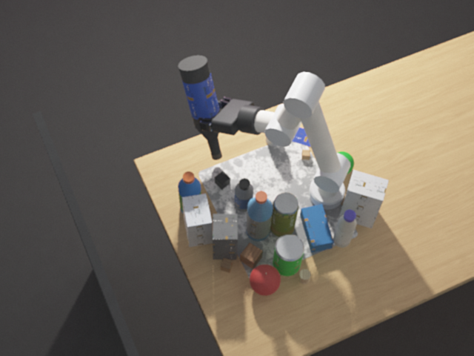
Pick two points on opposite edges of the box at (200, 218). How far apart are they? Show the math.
Physical size ~ 6.7 cm
Edges: (184, 222), (210, 217)
Size in the image = sqrt((210 - 184)**2 + (222 - 217)**2) = 26 px
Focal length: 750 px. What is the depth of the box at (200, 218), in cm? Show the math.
Depth = focal length * physical size / size in the image = 750 * 6.7 / 26 = 193.3 cm
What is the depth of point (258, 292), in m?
1.907
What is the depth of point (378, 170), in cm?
213.5
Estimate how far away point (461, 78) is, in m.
2.295
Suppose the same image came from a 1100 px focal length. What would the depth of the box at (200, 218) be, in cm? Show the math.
Depth = focal length * physical size / size in the image = 1100 * 6.7 / 26 = 283.5 cm
